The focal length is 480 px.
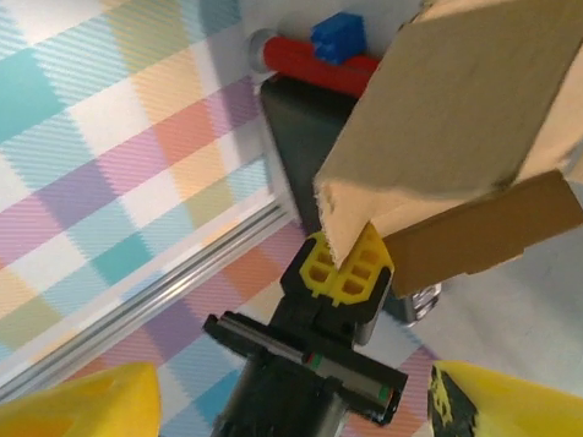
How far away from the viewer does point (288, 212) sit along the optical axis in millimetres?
944

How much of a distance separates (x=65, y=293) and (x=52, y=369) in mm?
157

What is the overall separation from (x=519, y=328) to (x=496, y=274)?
73 millimetres

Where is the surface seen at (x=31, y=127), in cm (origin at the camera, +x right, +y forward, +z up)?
(-30.3, 55.0, 10.6)

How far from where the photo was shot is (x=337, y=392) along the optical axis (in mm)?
225

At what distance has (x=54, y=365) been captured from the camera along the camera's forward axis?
2.694 ft

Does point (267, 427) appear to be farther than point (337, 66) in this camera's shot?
No

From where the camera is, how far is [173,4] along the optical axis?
56.4 centimetres

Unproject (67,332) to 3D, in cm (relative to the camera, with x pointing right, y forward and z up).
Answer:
(-38.4, 82.2, -19.5)

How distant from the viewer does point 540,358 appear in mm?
524

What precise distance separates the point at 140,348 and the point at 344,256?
707mm

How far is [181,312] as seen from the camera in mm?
888

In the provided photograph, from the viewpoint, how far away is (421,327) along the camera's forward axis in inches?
28.44

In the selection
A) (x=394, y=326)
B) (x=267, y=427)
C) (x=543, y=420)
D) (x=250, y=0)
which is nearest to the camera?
(x=543, y=420)

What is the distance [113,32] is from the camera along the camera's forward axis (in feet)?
1.769

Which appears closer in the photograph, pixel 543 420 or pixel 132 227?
pixel 543 420

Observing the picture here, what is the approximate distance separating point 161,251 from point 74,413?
31.62 inches

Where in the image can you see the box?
(511,93)
